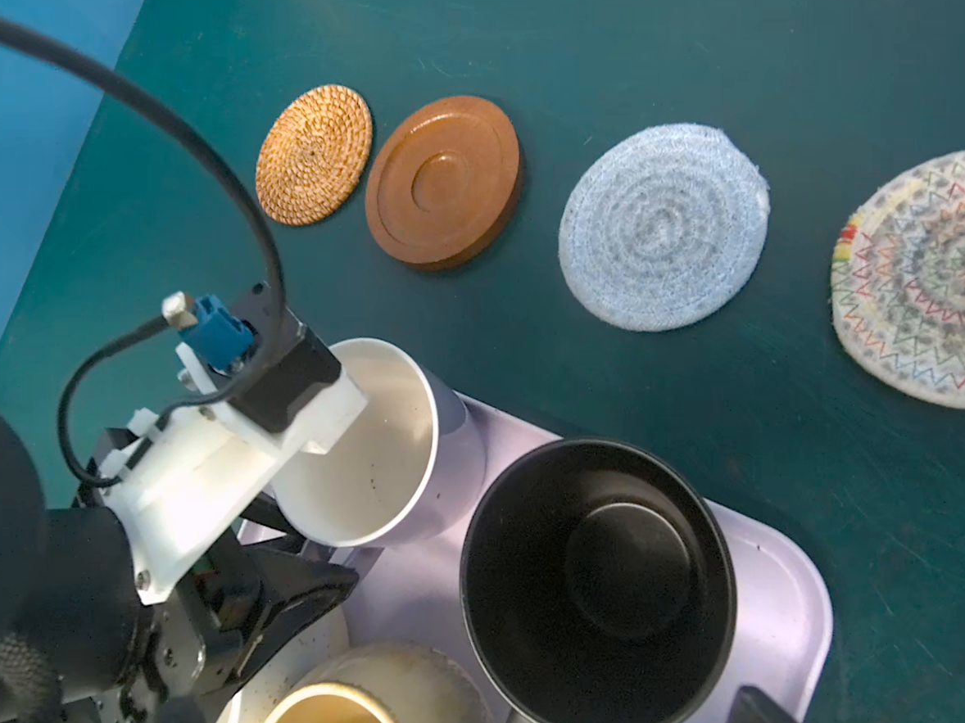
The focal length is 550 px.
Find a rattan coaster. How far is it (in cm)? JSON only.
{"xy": [314, 154], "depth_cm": 41.6}
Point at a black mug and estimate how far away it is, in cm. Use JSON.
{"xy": [598, 584], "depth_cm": 26.6}
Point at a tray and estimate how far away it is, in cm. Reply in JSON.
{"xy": [793, 603], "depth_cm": 23.9}
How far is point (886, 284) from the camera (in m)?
0.244
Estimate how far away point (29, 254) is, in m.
0.577
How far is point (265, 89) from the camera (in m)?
0.462
